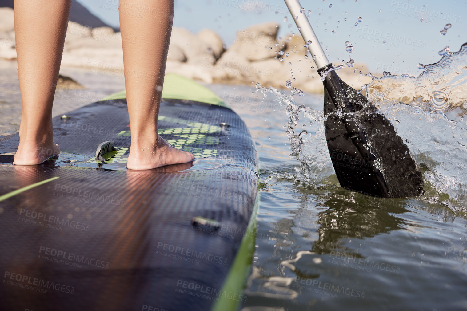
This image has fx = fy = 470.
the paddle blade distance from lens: 4.0 feet
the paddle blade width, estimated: 0.6 feet
